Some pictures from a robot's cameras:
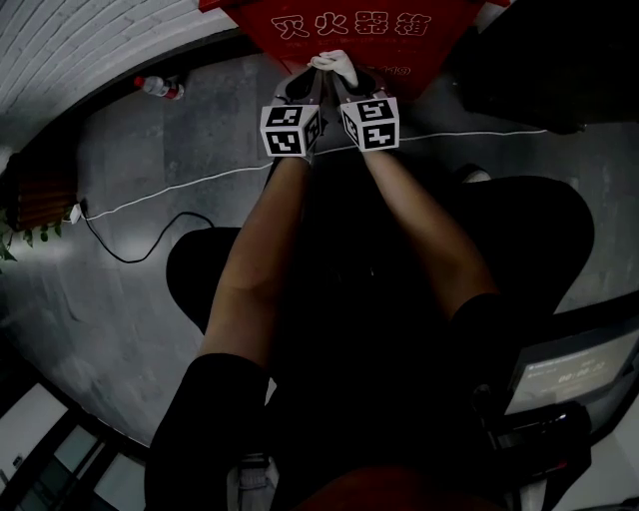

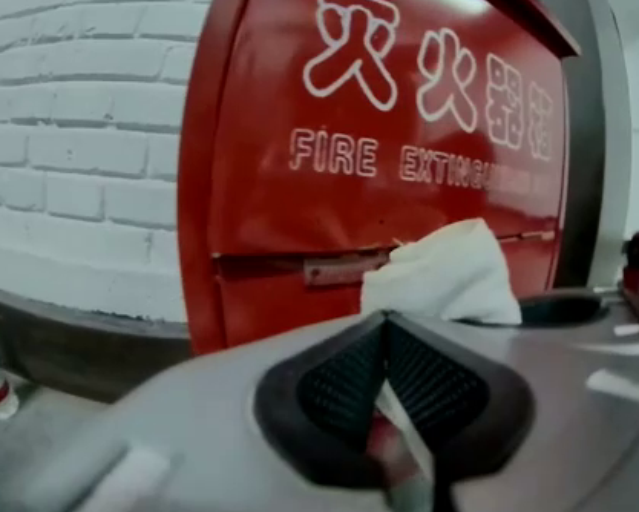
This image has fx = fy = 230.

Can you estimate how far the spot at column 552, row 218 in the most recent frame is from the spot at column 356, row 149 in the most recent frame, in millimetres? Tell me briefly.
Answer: The distance is about 228 mm.
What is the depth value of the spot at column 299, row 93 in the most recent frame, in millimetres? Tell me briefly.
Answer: 84 mm or so.
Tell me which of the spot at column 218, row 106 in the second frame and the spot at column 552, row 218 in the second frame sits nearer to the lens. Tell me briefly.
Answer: Pretty sure it's the spot at column 218, row 106 in the second frame.
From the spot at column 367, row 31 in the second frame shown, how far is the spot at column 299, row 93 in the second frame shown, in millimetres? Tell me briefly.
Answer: They're about 51 mm apart.
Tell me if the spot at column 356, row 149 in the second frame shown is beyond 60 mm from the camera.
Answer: Yes.
